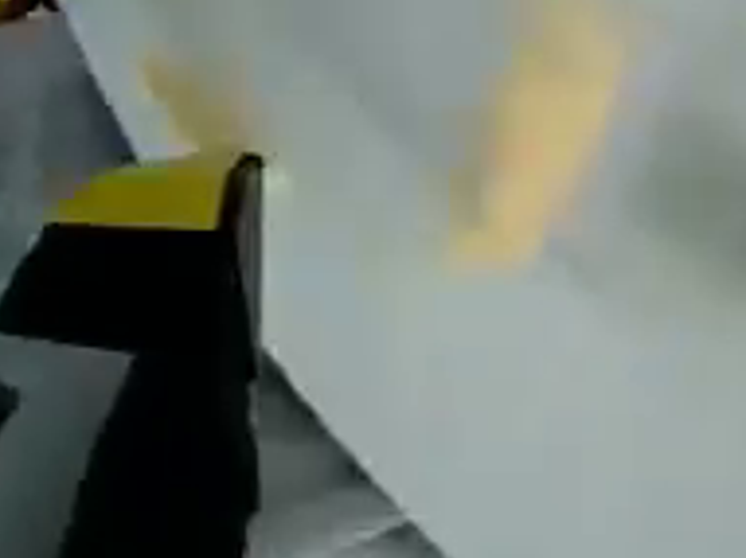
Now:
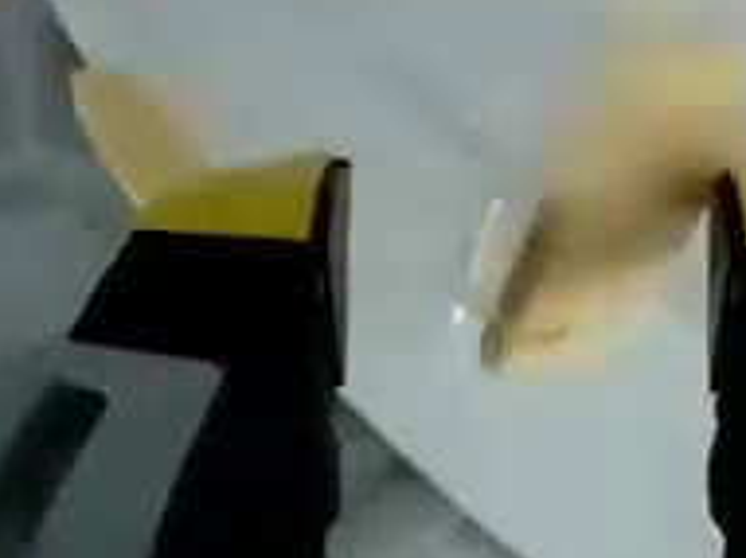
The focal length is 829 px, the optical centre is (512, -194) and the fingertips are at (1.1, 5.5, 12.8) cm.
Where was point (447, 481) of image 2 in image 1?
[386, 483]
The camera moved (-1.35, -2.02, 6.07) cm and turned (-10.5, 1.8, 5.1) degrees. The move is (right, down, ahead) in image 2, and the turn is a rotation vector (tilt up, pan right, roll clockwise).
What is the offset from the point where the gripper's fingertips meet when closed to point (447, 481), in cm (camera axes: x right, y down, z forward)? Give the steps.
Match in image 1: (386, 483)
Lens distortion: large, but it mostly cancels out here
Without the rotation = (386, 483) rotated by (10.5, -1.8, -5.1) degrees = (423, 271)
Disparity in y = 271 - 481 = -210 px
Pixels from centre = 271 - (-194) = 465 px
Depth = (focal length × move down - pixels from centre × move ahead) / disparity = (829 × (-2.02) - 465 × 6.07) / (-210) = (-1674.58 - 2822.55) / (-210) = -4497.13 / (-210) = 21.4 cm
Right of the camera ≈ -2.2 cm
Down from the camera ≈ 23.3 cm
Offset = (right, down, depth) - fingertips = (-2.2, 23.3, 21.4) - (1.1, 5.5, 12.8) = (-3.3, 17.8, 8.6) cm
If I closed now, would that point be between the fingertips? no
